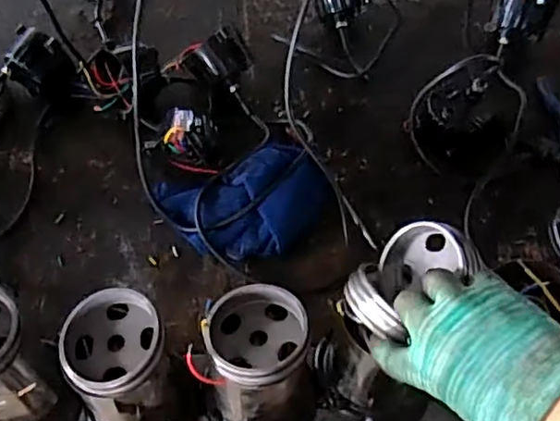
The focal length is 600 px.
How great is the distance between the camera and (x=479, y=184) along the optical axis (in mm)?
812

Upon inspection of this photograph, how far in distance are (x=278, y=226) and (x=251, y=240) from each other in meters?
0.038

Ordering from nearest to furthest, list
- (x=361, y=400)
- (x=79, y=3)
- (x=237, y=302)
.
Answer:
(x=237, y=302) → (x=361, y=400) → (x=79, y=3)

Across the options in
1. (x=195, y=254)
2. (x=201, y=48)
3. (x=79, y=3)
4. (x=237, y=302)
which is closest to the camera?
(x=237, y=302)

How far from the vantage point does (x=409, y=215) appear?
81.1 centimetres

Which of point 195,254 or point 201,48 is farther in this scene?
point 201,48

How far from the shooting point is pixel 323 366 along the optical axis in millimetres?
673

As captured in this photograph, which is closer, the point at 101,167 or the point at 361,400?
the point at 361,400

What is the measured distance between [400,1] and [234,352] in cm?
75.6

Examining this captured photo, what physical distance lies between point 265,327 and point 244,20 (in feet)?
2.047

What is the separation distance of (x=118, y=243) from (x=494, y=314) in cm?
48.4

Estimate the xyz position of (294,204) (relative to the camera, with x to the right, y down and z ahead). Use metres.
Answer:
(0.017, -0.008, 0.771)

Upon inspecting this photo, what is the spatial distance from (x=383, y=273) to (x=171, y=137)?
332mm

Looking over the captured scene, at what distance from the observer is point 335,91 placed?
92.4 centimetres

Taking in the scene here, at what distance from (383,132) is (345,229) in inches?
7.08

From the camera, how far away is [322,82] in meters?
0.925

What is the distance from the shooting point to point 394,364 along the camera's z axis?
47.8cm

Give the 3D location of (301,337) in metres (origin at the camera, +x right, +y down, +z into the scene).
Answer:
(0.017, 0.106, 0.513)

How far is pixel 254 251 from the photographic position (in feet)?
2.487

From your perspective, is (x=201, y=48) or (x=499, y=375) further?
(x=201, y=48)

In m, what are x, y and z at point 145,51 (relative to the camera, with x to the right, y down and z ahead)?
(-0.194, -0.230, 0.852)

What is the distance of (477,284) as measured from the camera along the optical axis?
45.6cm

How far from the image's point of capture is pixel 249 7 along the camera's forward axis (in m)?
1.004
